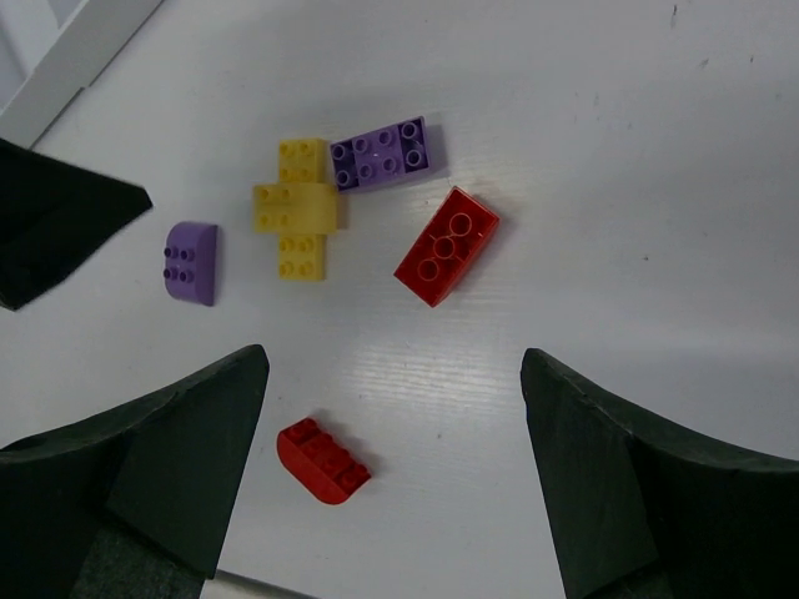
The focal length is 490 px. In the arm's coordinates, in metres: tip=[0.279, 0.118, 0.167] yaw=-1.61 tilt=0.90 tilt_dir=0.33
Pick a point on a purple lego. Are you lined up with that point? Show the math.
Purple lego: pixel (190, 271)
Where the gripper would land, going straight down: (511, 314)
Error right in the image ≈ -0.230 m
Error up in the image ≈ 0.025 m
Image right, in the arm's axes = (cos(yaw), sin(yaw)) = (cos(-1.61), sin(-1.61)) = (-0.039, -0.999)
Image up, in the arm's axes = (-sin(yaw), cos(yaw)) = (0.999, -0.039)
Move = error right * image right + error up * image up = -0.230 * (-0.039, -0.999) + 0.025 * (0.999, -0.039) = (0.034, 0.229) m
New position = tip + move = (0.279, 0.118) + (0.034, 0.229) = (0.313, 0.347) m
Distance to move = sqrt(0.034^2 + 0.229^2) = 0.232 m
Lined up (within 0.02 m)? 0.232 >= 0.02, so no
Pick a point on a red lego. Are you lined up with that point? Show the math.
Red lego: pixel (456, 233)
Where the gripper would land, going straight down: (511, 314)
Error right in the image ≈ -0.027 m
Error up in the image ≈ 0.046 m
Image right, in the arm's axes = (cos(yaw), sin(yaw)) = (cos(-1.61), sin(-1.61)) = (-0.039, -0.999)
Image up, in the arm's axes = (-sin(yaw), cos(yaw)) = (0.999, -0.039)
Move = error right * image right + error up * image up = -0.027 * (-0.039, -0.999) + 0.046 * (0.999, -0.039) = (0.047, 0.025) m
New position = tip + move = (0.279, 0.118) + (0.047, 0.025) = (0.326, 0.143) m
Distance to move = sqrt(0.047^2 + 0.025^2) = 0.053 m
Lined up (within 0.02 m)? 0.053 >= 0.02, so no
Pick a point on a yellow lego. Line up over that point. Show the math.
Yellow lego: pixel (301, 250)
Where the gripper would land, going straight down: (511, 314)
Error right in the image ≈ -0.138 m
Error up in the image ≈ 0.039 m
Image right, in the arm's axes = (cos(yaw), sin(yaw)) = (cos(-1.61), sin(-1.61)) = (-0.039, -0.999)
Image up, in the arm's axes = (-sin(yaw), cos(yaw)) = (0.999, -0.039)
Move = error right * image right + error up * image up = -0.138 * (-0.039, -0.999) + 0.039 * (0.999, -0.039) = (0.044, 0.136) m
New position = tip + move = (0.279, 0.118) + (0.044, 0.136) = (0.323, 0.254) m
Distance to move = sqrt(0.044^2 + 0.136^2) = 0.143 m
Lined up before moving (within 0.02 m)? 0.143 >= 0.02, so no
